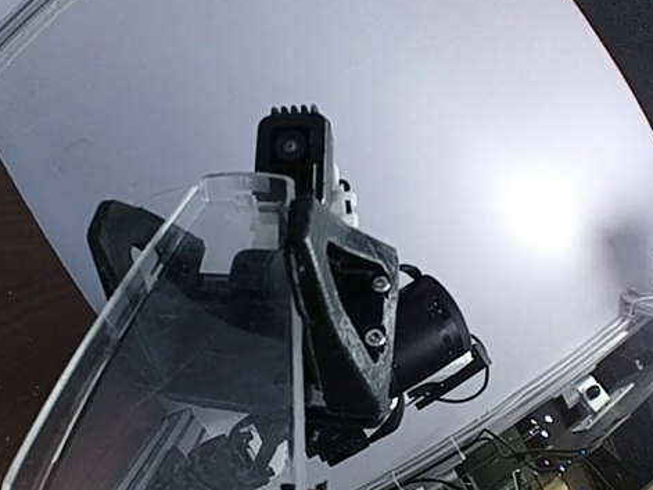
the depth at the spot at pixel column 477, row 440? 684 mm, roughly.
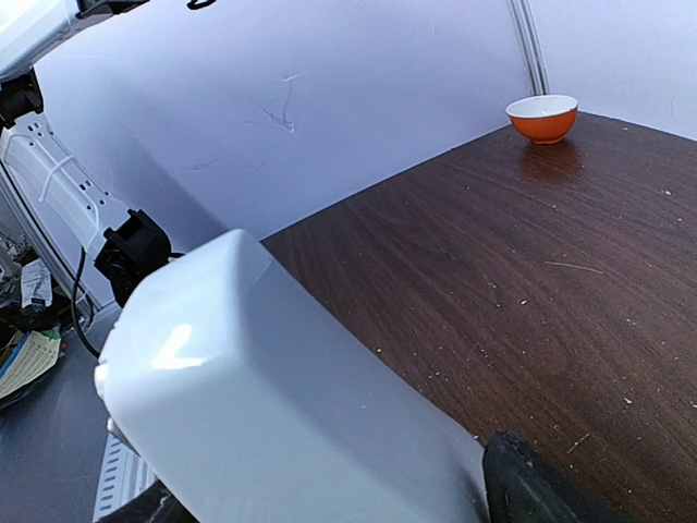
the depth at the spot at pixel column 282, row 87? 551 mm, roughly.
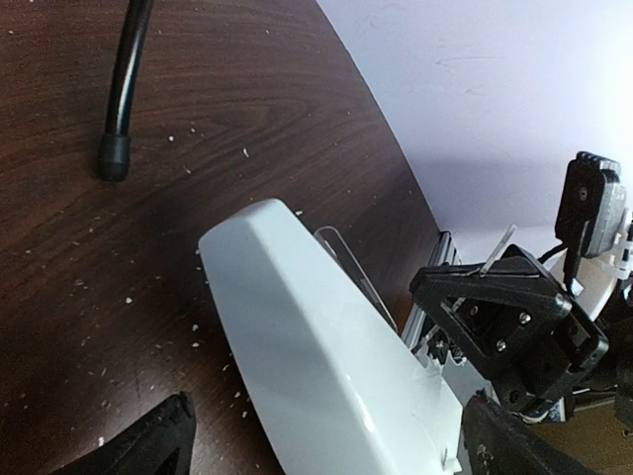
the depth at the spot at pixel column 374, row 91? 601 mm, roughly.
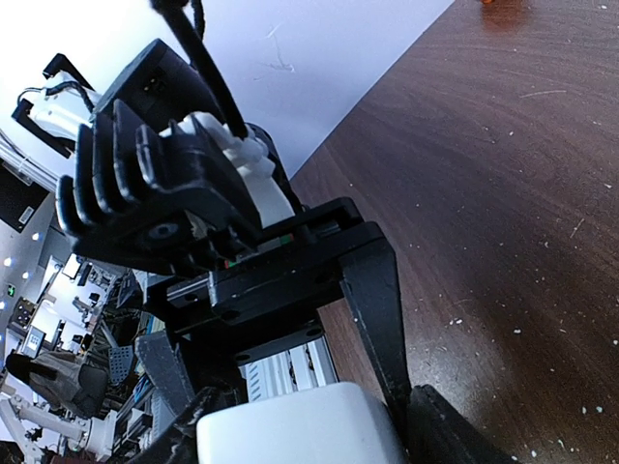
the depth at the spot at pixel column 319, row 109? 656 mm, roughly.
